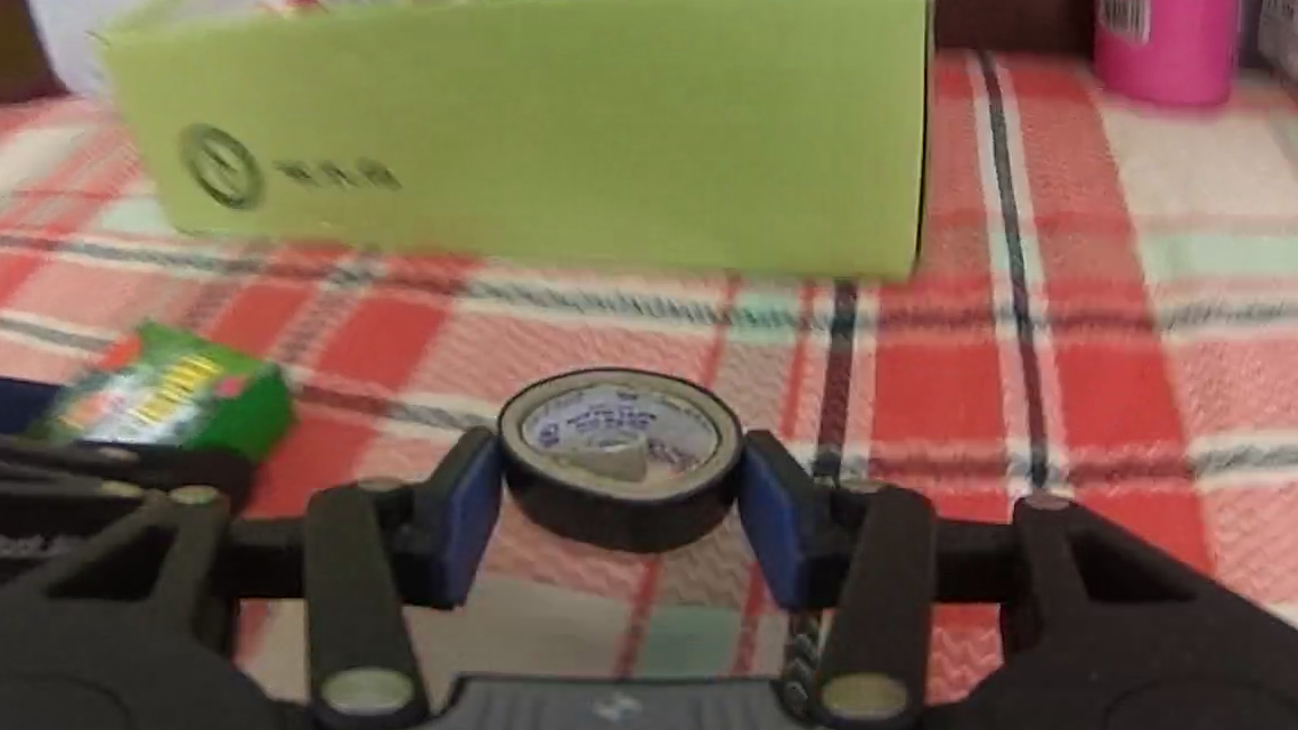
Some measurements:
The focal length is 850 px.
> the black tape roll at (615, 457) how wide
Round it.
A gripper closing on the black tape roll at (615, 457) needs an opening of about 4 cm.
